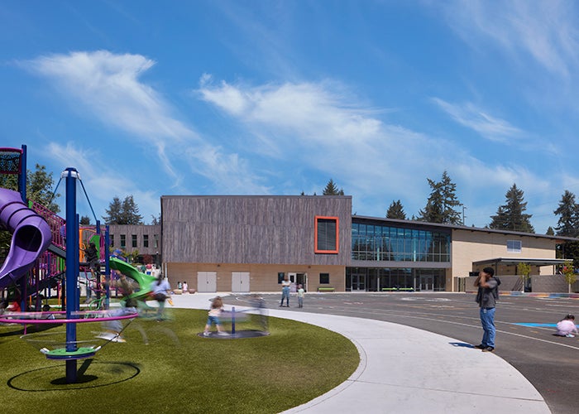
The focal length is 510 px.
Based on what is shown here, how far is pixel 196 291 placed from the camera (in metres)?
54.5

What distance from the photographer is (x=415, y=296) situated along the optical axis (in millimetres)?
49156

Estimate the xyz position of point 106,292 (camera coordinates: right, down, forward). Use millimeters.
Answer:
(-10233, 4782, 28734)

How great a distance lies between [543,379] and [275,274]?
47.1 meters

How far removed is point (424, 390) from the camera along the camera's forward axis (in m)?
8.61

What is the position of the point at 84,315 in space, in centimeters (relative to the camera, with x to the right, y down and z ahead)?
(-361, 190, 906)

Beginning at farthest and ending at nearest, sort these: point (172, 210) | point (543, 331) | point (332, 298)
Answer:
point (172, 210), point (332, 298), point (543, 331)

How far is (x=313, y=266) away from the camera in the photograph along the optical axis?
187 feet

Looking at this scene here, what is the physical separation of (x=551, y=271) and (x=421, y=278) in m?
17.3

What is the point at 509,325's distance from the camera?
739 inches

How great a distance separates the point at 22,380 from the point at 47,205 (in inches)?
1933

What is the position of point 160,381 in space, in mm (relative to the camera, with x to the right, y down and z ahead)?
(-2383, 3205, 9469)

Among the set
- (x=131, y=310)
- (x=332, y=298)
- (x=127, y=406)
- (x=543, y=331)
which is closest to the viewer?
(x=127, y=406)

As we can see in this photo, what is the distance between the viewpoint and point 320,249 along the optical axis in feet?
182

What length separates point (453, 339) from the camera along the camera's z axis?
1499 cm

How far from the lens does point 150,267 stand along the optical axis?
61.9 m

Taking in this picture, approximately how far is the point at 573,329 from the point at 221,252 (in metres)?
41.6

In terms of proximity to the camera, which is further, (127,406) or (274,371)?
(274,371)

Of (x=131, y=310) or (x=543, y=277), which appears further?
(x=543, y=277)

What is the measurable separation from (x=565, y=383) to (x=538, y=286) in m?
50.7

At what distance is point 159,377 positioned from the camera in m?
9.75

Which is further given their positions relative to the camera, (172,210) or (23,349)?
(172,210)

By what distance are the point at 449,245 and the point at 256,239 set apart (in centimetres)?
2380
